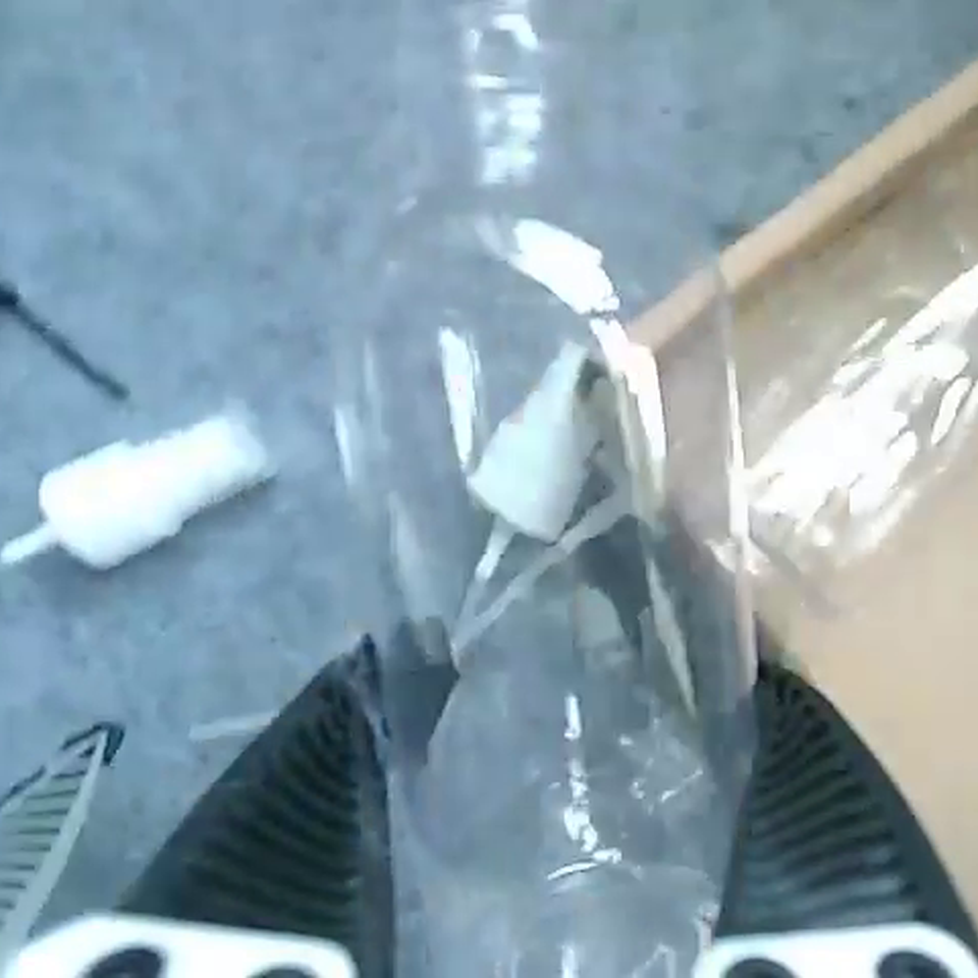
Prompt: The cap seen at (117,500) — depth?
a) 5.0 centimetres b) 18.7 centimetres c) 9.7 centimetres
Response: b)

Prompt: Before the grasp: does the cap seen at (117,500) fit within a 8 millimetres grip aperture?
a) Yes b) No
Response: b)

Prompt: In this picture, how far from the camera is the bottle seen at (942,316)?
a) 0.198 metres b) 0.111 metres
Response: a)

